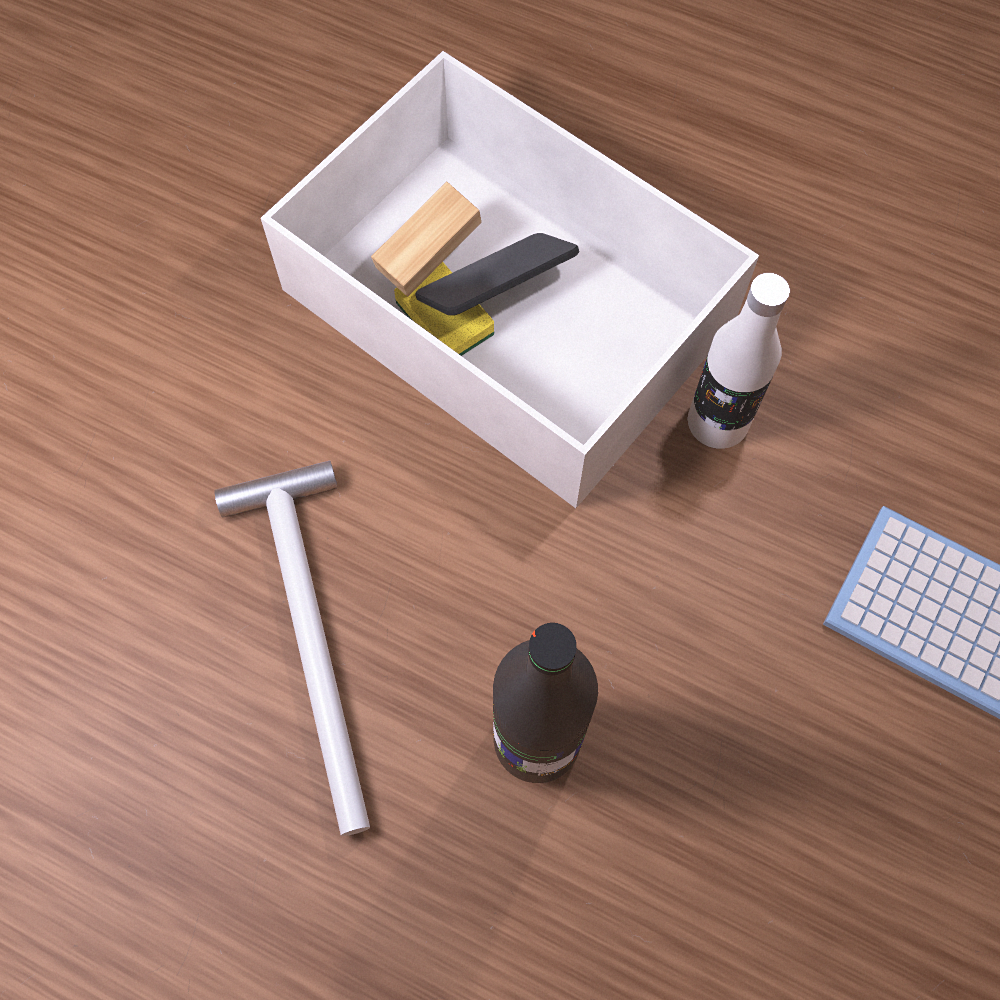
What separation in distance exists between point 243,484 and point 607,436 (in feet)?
1.12

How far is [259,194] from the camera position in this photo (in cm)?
122.6

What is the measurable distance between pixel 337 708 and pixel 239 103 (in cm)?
69.3

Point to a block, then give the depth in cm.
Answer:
(427, 238), 112.2 cm

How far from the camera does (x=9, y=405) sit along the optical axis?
112.9cm

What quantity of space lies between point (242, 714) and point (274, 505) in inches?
7.50

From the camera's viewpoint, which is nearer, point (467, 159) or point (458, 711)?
point (458, 711)

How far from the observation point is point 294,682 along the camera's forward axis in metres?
1.02

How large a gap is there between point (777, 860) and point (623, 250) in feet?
2.00

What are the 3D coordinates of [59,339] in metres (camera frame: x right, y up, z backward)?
(-0.441, 0.161, -1.158)

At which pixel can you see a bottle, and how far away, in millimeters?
[543,704], 789 millimeters

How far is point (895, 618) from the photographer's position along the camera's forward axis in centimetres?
103.0

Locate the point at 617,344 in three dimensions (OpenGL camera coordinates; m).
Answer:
(0.117, 0.155, -1.154)

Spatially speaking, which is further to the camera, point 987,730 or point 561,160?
point 561,160

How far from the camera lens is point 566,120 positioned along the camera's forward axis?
49.83 inches

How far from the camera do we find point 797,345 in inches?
45.56

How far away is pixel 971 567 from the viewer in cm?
104.9

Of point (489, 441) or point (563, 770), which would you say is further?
point (489, 441)

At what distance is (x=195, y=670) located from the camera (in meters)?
1.03
